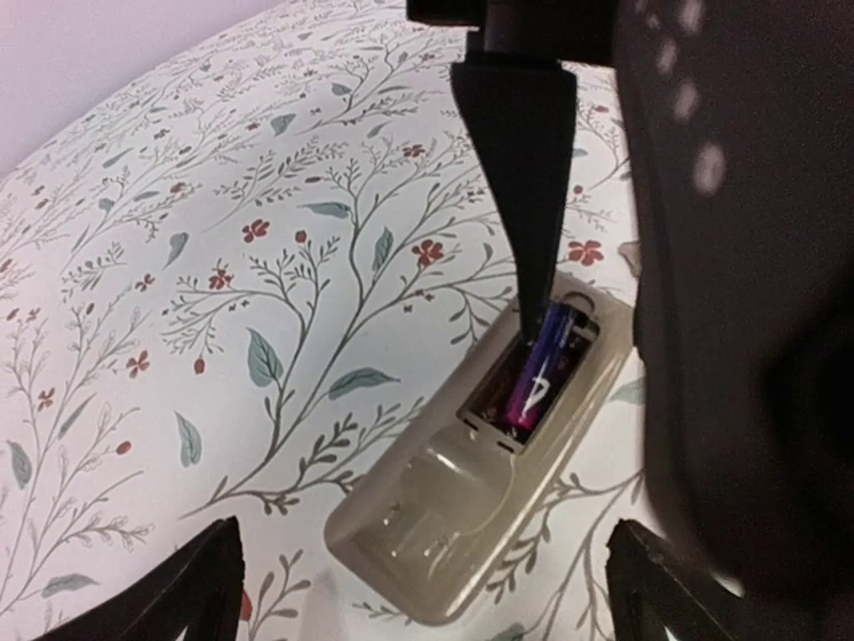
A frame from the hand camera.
Q: My fingers need to get to the floral cloth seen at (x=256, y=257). Left or right, up or down, forward or back, by how much each? A rough figure will do.
A: left by 8 centimetres, up by 2 centimetres, forward by 15 centimetres
Q: My fingers need to get to the slim purple cylindrical battery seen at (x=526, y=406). Left or right, up or down, forward or back, by how much each? A rough figure will do.
A: right by 3 centimetres, up by 0 centimetres, forward by 5 centimetres
